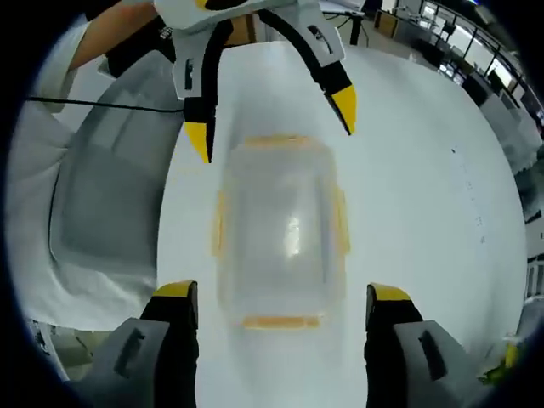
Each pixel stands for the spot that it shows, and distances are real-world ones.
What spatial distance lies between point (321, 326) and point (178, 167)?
315 mm

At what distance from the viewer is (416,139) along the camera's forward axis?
0.26 meters

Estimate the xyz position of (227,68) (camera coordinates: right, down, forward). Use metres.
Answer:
(-0.138, -0.375, 0.366)

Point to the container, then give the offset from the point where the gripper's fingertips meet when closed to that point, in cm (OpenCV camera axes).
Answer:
(280,229), offset (-0.8, -2.7, 9.3)

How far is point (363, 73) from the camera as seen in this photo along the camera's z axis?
33.6 cm

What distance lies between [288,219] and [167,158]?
258mm

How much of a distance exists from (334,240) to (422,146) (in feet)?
0.89

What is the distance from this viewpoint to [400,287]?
0.607 ft

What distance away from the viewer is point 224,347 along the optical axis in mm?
173

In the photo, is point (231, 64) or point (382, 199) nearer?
point (382, 199)

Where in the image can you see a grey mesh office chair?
(110, 195)

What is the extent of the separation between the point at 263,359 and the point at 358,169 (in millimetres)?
293

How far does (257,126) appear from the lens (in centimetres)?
27.8

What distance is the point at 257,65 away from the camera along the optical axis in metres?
0.36

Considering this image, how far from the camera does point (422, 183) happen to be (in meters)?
0.23

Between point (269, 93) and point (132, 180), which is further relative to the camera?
point (269, 93)

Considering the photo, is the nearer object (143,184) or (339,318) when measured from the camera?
(339,318)

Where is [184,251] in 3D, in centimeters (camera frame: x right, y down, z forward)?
(-12.8, 6.1, 21.7)

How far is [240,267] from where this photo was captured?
0.21m
